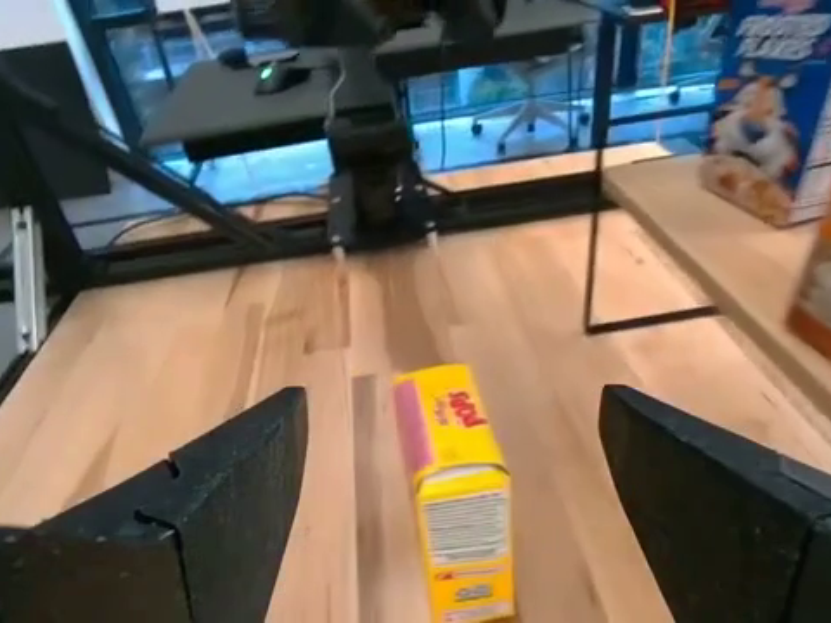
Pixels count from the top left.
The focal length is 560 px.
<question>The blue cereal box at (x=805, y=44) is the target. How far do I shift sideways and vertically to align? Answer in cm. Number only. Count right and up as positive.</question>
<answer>(17.8, 8.3)</answer>
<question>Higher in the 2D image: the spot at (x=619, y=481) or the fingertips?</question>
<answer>the fingertips</answer>
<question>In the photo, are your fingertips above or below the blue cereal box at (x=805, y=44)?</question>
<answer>below</answer>
